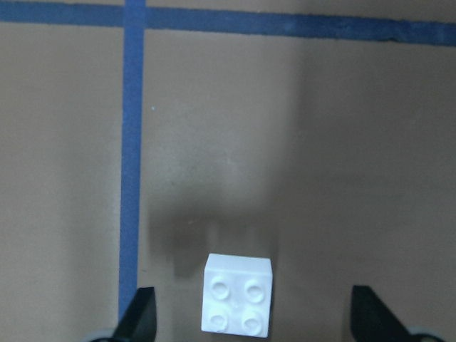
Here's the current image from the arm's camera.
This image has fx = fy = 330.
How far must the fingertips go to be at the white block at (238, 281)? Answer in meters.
0.011 meters

